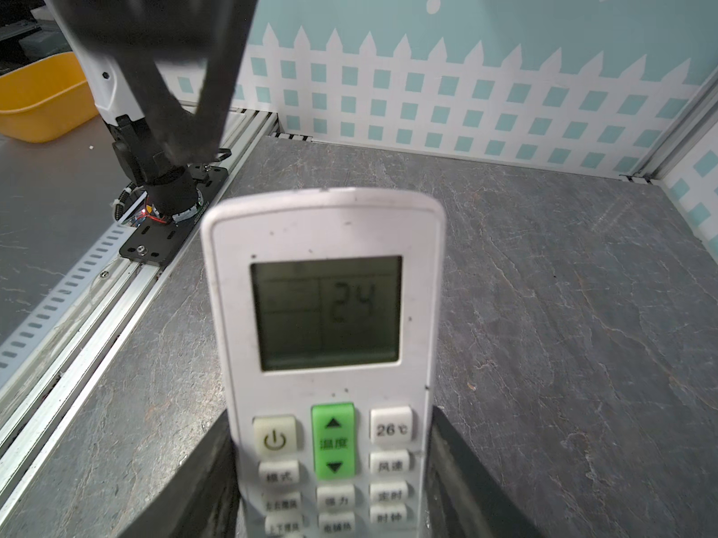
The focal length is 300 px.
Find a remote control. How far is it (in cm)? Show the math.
Position in the image: (324, 307)
Edge pixels: (220, 362), (434, 362)
Apparent size = 434 - 220 = 214 px
True size ≈ 5.3 cm
Distance from the camera = focal length × true size / apparent size = 300 × 5.3 / 214 = 7.4 cm
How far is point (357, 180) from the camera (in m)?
0.510
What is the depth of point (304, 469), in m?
0.076
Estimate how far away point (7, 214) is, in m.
0.456
